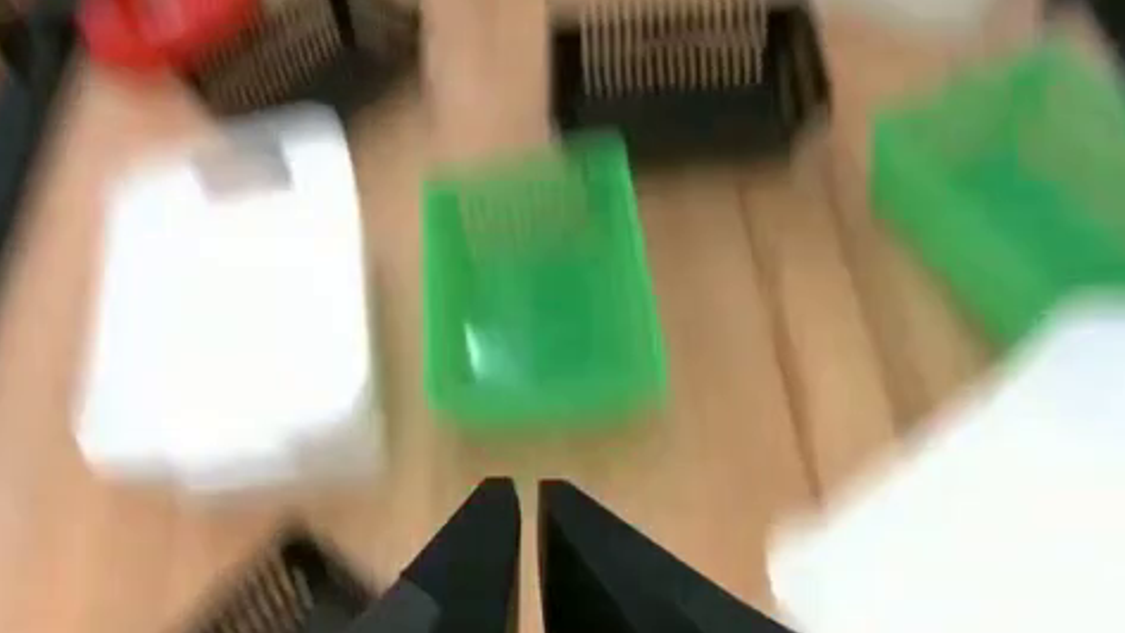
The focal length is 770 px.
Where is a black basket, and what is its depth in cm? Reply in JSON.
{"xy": [688, 67], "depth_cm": 50.8}
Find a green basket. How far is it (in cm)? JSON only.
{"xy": [545, 343], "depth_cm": 44.2}
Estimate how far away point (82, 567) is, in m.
0.423
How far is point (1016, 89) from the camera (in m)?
0.422
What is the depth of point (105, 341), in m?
0.392
